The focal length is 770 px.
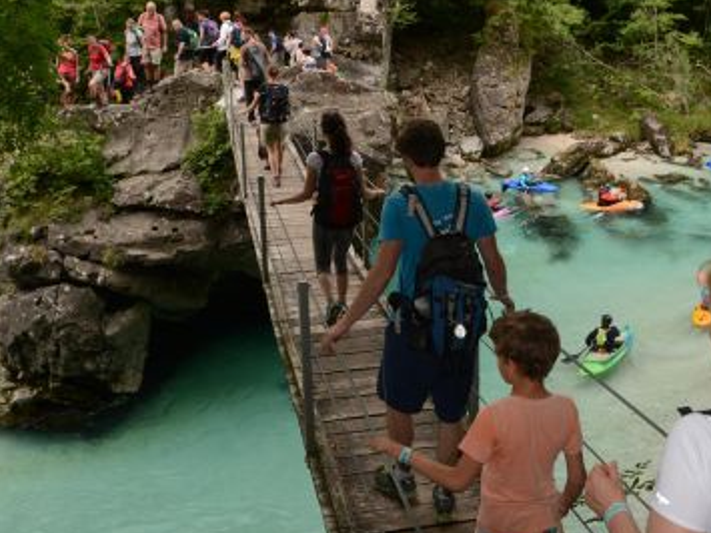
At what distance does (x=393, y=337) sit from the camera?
11.5 ft

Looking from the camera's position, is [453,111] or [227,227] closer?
[227,227]

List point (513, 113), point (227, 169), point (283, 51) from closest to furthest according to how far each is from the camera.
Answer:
point (227, 169) → point (283, 51) → point (513, 113)

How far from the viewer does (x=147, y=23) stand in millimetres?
14410

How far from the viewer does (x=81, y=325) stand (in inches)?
455

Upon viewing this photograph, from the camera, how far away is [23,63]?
4702mm

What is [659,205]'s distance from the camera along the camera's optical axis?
18569mm

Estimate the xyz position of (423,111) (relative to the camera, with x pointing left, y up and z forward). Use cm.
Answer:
(-189, 434, 2140)

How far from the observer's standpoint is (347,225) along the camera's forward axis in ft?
18.0

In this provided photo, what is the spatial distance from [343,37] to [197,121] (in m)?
8.15

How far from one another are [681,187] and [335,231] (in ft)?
53.7

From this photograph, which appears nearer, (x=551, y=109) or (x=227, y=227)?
(x=227, y=227)

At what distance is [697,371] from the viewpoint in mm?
12441

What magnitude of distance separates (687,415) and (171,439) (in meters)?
11.0

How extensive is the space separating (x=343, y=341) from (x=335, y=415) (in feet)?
3.37

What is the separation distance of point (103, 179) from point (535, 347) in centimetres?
1056

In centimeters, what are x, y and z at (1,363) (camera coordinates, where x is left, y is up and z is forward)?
(570, -155, 1240)

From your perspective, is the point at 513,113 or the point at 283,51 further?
the point at 513,113

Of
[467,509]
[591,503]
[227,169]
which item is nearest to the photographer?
[591,503]

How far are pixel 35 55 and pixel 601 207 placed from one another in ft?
49.6

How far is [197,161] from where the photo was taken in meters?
11.9

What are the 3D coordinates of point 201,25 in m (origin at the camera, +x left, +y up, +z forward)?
(3.04, 4.75, 14.87)

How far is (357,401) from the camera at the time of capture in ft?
17.5
